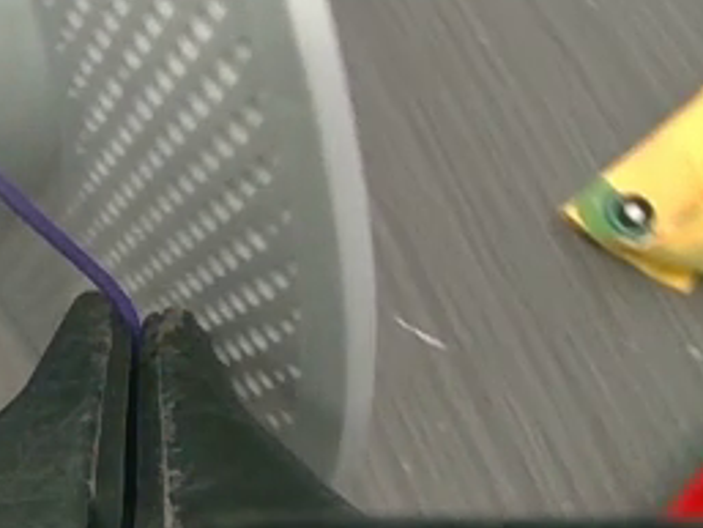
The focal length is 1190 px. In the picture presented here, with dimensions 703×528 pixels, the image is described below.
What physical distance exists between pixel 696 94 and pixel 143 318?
52.9 centimetres

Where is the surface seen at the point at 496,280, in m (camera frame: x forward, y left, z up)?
(0.544, -0.062, -0.006)

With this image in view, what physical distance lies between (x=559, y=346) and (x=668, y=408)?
0.168 feet

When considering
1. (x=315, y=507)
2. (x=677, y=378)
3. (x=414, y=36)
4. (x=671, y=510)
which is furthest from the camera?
(x=414, y=36)

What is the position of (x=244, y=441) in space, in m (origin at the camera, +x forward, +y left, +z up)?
(0.099, 0.009, -0.015)

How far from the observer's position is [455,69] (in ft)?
1.967

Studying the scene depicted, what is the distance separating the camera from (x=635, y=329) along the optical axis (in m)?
0.548

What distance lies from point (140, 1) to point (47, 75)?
3.0cm

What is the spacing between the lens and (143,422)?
10.5 cm

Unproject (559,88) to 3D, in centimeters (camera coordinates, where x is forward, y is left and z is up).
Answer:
(61.0, -10.1, 8.8)

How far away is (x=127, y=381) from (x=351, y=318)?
0.023 metres

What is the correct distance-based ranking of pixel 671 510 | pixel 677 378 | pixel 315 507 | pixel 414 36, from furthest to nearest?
pixel 414 36
pixel 677 378
pixel 671 510
pixel 315 507

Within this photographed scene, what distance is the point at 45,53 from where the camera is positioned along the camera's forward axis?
138 mm

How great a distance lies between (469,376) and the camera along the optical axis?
0.515 meters

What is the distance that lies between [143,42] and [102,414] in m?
0.039

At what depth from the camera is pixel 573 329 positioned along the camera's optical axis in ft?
1.772

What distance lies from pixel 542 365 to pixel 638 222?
8.5 cm

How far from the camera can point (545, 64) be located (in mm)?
617

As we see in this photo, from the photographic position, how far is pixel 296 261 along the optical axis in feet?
0.376

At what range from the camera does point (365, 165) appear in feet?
1.830

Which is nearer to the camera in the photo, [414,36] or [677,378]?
[677,378]
